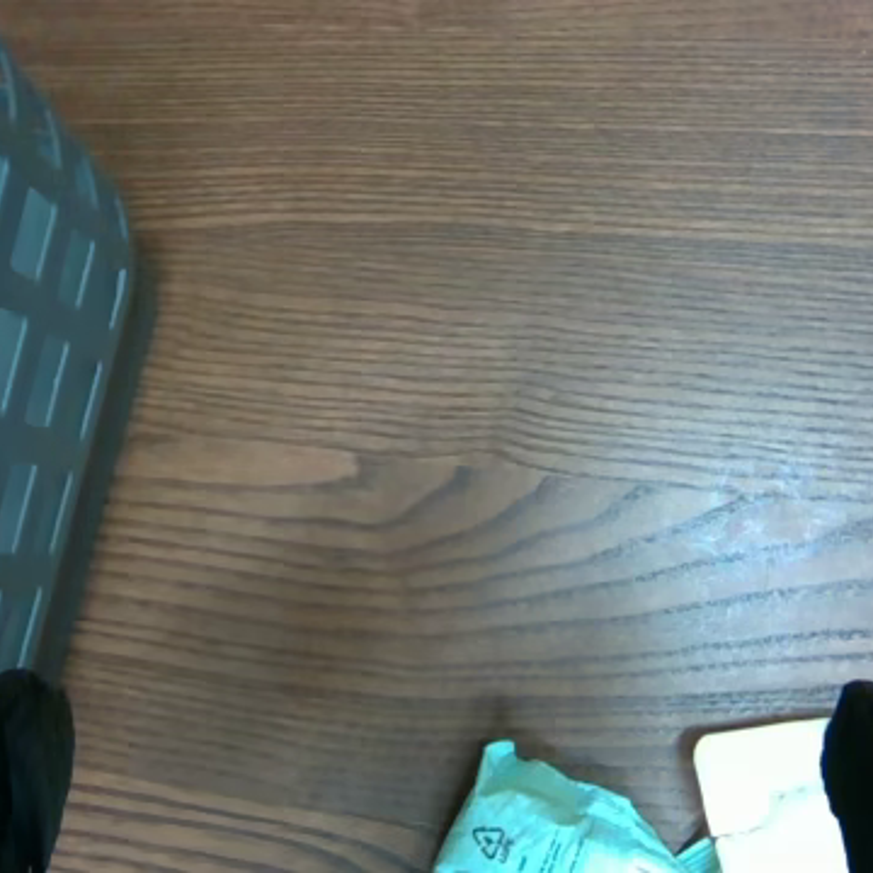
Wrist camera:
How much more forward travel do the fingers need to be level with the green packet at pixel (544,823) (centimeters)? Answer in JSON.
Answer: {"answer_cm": 8.8}
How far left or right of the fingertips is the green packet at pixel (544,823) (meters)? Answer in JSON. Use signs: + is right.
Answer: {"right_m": 0.031}
